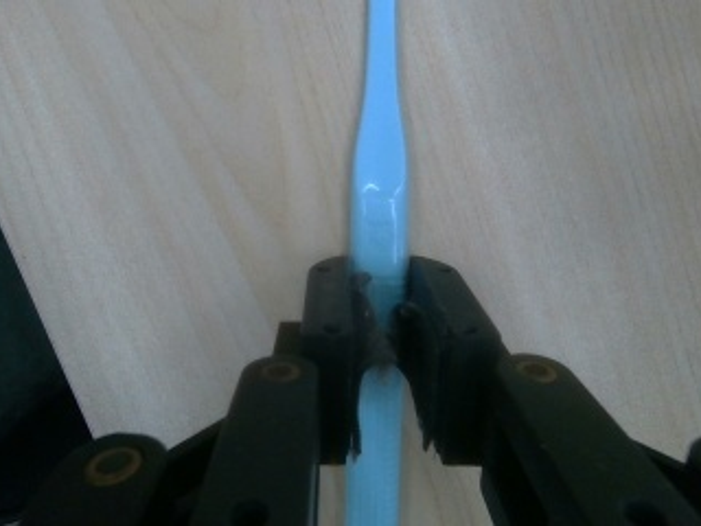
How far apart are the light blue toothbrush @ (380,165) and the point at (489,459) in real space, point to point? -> 65 mm
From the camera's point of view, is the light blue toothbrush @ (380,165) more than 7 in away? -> no
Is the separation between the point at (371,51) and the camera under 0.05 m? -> no
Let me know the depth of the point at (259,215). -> 111 mm
